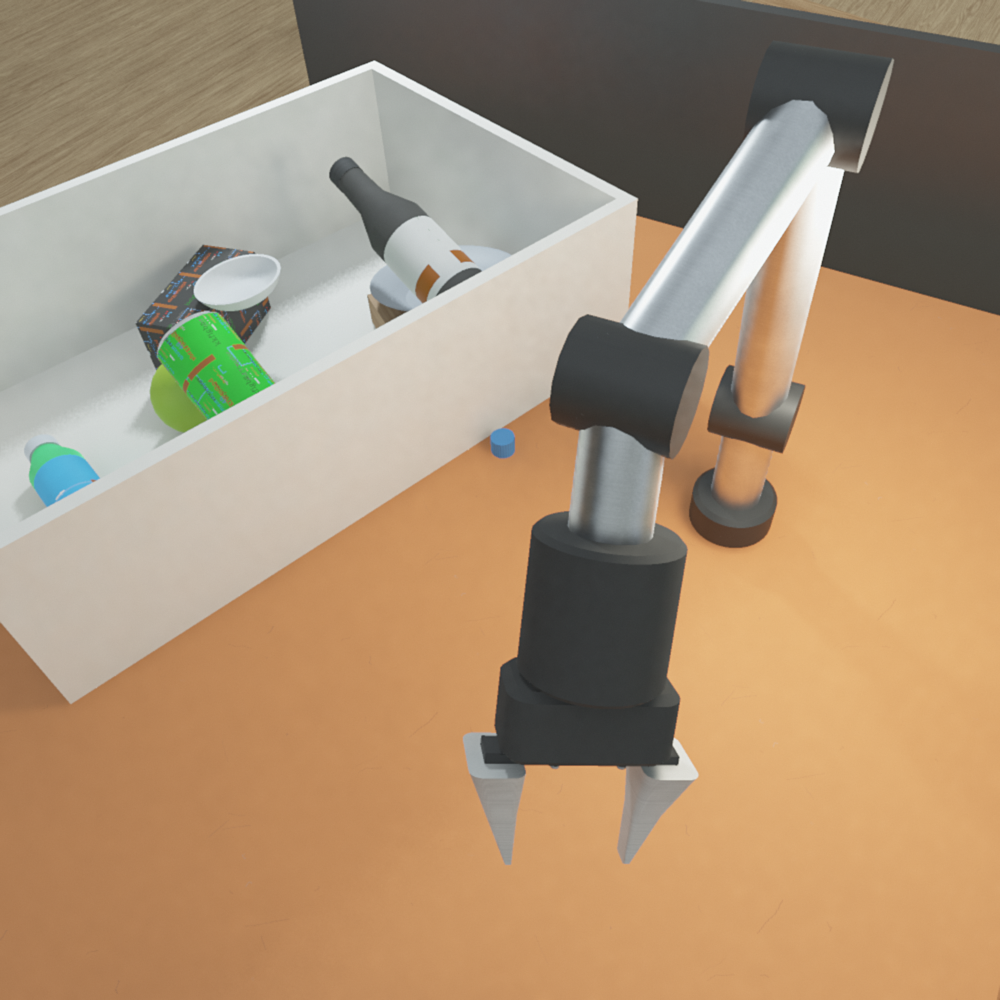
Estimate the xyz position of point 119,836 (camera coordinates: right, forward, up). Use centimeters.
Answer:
(-26.0, 60.8, -23.0)

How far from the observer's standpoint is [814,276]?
530 mm

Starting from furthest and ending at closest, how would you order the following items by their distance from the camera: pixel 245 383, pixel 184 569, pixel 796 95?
pixel 245 383 → pixel 184 569 → pixel 796 95

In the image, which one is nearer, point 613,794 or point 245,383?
point 613,794

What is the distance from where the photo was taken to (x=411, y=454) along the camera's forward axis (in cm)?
77.9

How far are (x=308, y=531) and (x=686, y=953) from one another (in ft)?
1.386

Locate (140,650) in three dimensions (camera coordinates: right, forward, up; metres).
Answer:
(-0.279, 0.692, -0.117)

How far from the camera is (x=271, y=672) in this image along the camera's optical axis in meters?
0.687

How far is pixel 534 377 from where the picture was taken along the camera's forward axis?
837 millimetres

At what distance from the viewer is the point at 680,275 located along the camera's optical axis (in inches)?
15.81

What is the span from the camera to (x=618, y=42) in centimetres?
107.7

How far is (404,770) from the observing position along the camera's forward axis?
0.630 meters

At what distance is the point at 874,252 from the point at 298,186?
692mm

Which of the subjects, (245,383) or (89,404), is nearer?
(245,383)

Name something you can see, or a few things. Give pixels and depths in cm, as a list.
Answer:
- cap (502,443): 81.2 cm

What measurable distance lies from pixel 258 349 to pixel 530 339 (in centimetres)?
31.2

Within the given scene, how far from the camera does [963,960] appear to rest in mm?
537

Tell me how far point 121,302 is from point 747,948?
83.3 centimetres
